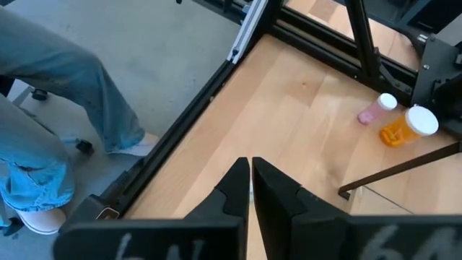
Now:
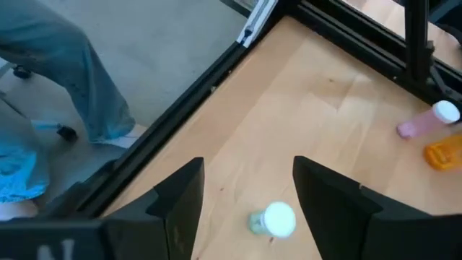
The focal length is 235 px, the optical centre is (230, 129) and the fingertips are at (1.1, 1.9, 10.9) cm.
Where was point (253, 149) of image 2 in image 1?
[244, 144]
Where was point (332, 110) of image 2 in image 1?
[305, 107]
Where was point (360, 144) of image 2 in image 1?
[328, 133]
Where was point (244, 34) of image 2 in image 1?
[232, 53]
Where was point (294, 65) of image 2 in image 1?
[274, 74]
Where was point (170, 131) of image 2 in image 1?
[182, 135]
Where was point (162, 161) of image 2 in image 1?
[176, 158]
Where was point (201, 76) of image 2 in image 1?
[202, 89]
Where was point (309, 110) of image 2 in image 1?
[287, 109]
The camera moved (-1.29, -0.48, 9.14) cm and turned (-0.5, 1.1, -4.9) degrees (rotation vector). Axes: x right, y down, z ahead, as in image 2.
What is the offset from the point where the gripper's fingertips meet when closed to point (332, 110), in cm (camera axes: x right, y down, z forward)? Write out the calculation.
Same point in image 1: (305, 107)
Lens distortion: small
Corrected for the turn = (305, 107) rotated by (0.5, -1.1, 4.9) degrees = (302, 111)
Disparity in x = 302 - 332 = -30 px
Pixels from centre = 302 - 230 = 72 px
Depth = (focal length · move right - pixels from centre · move ahead) / disparity = (235 · (-1.29) - 72 · 9.14) / (-30) = (-303.15 - 658.08) / (-30) = -961.23 / (-30) = 32.0 cm
Right of the camera ≈ 14.1 cm
Down from the camera ≈ -2.6 cm
Offset = (right, down, depth) - fingertips = (14.1, -2.6, 32.0) - (1.1, 1.9, 10.9) = (13.0, -4.5, 21.1) cm
Is that point where the fingertips would close? no
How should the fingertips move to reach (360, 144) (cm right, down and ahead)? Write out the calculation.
Same point in image 1: (328, 133)
Lens distortion: small
Corrected for the turn = (328, 133) rotated by (0.5, -1.1, 4.9) degrees = (322, 139)
Disparity in x = 322 - 360 = -38 px
Pixels from centre = 322 - 230 = 92 px
Depth = (focal length · move right - pixels from centre · move ahead) / disparity = (235 · (-1.29) - 92 · 9.14) / (-38) = (-303.15 - 840.88) / (-38) = -1144.03 / (-38) = 30.1 cm
Right of the camera ≈ 17.0 cm
Down from the camera ≈ 2.0 cm
Offset = (right, down, depth) - fingertips = (17.0, 2.0, 30.1) - (1.1, 1.9, 10.9) = (15.9, 0.1, 19.2) cm
Is that point where the fingertips would close? no
